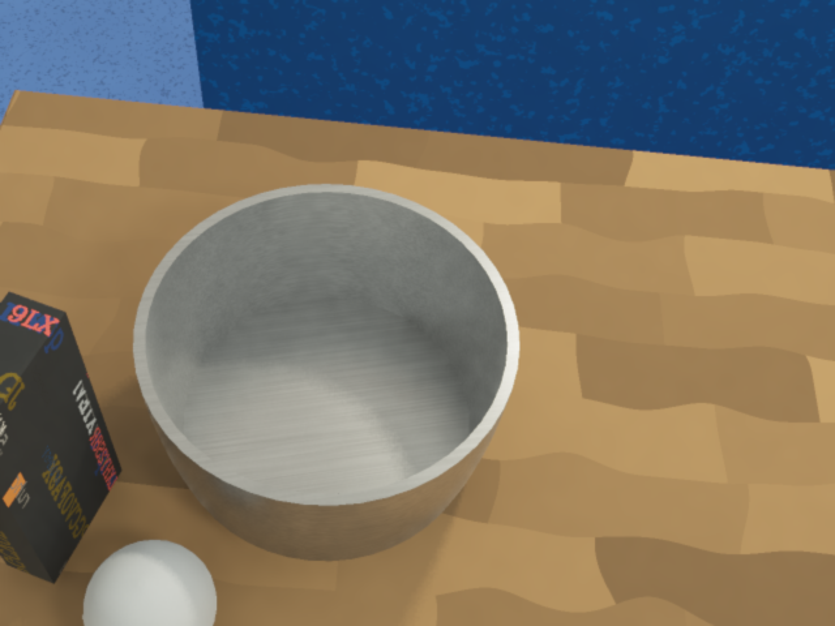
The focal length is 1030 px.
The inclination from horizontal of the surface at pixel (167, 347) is 84°.
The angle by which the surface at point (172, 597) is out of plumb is 60°.
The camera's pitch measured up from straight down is 35°.
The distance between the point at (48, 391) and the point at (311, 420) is 0.111 m.
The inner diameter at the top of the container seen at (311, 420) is 0.116 m.
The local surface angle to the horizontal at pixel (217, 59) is 90°.
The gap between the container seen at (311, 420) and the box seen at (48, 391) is 0.013 m.
